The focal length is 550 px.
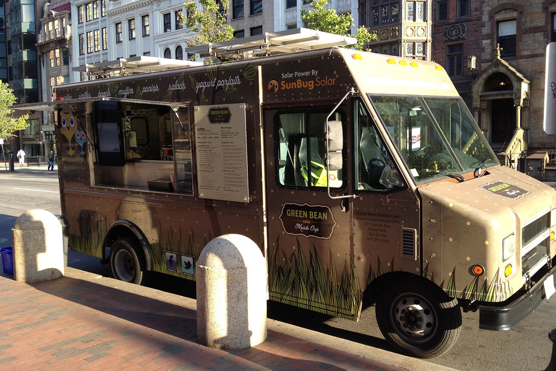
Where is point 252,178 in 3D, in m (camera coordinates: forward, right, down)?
(6.11, -0.29, -0.08)

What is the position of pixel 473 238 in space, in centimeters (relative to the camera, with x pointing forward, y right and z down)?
(465, 167, 45)

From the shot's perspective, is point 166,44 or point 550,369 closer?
point 550,369

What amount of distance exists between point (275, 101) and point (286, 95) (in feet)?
0.47

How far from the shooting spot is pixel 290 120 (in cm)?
581

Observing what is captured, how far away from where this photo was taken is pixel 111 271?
8562 mm

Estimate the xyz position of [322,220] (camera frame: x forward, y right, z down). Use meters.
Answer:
(5.58, 0.46, 0.36)

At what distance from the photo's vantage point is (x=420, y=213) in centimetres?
492

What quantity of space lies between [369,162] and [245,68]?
6.08ft

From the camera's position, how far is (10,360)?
4.79 meters

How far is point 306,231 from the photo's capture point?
5746 mm

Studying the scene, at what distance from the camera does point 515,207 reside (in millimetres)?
5086

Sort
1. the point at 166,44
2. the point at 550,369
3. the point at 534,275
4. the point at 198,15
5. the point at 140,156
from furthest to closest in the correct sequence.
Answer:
the point at 166,44 > the point at 198,15 > the point at 140,156 > the point at 534,275 > the point at 550,369

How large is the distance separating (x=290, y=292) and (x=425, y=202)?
74.6 inches

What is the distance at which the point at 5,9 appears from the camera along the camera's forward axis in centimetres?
7112

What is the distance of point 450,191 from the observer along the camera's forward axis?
5000mm

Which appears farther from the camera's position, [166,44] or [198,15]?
[166,44]

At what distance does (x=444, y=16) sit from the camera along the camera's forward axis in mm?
30203

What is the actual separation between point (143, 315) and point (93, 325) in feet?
1.76

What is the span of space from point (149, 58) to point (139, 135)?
1.22m

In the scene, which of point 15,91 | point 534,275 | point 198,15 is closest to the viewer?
point 534,275

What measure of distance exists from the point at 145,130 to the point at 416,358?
4924 mm

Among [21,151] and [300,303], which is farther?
[21,151]
